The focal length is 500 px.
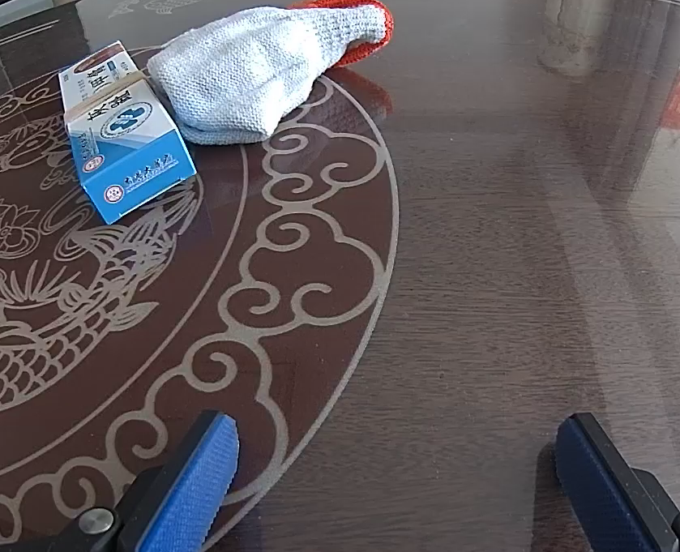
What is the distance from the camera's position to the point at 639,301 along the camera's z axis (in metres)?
0.139

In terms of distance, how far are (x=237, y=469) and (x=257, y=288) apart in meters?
0.058

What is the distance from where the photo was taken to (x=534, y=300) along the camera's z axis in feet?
0.472

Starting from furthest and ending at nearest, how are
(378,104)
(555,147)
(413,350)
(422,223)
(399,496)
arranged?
1. (378,104)
2. (555,147)
3. (422,223)
4. (413,350)
5. (399,496)

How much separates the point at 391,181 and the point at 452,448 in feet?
0.335

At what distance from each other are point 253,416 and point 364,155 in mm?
112

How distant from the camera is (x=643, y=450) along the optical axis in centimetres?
10.9

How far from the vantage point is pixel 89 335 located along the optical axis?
0.492 ft

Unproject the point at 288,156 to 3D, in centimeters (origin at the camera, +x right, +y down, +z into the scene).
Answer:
(-2.1, -4.8, 19.7)

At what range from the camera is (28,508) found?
113 mm

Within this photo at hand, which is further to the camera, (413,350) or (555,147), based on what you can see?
(555,147)

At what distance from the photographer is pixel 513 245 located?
0.520 feet

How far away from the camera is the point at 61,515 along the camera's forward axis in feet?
0.368

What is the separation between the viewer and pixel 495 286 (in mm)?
149

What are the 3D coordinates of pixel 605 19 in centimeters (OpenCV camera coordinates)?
(18.5, -18.8, 28.7)

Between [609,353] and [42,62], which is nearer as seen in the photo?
[609,353]

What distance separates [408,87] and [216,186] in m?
0.104

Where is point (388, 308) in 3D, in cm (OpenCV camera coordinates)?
(1.4, 1.0, 14.7)

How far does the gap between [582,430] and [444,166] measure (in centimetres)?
11.7

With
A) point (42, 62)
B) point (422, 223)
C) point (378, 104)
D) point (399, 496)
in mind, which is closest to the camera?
point (399, 496)

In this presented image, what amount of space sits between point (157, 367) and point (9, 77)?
333 millimetres

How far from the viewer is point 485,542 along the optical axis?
4.01 inches

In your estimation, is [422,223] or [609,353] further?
[422,223]
